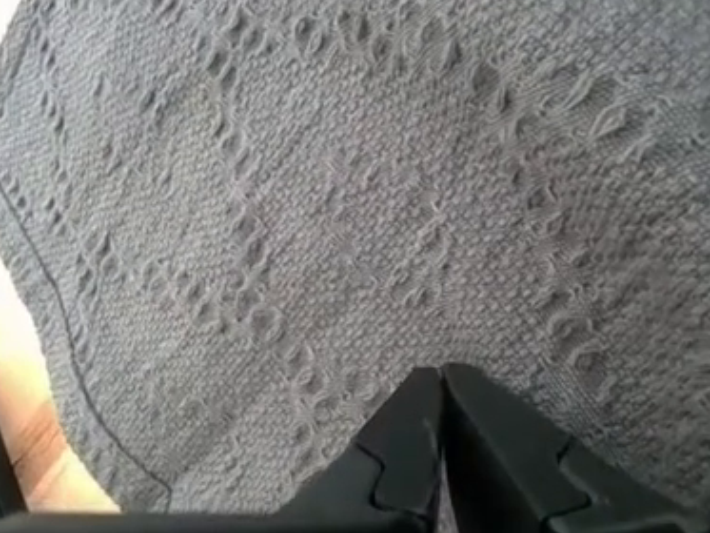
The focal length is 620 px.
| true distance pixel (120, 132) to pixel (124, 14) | 3.2 cm |
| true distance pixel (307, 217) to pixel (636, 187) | 6.6 cm |
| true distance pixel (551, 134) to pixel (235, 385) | 8.6 cm |
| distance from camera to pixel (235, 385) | 14.0 cm |
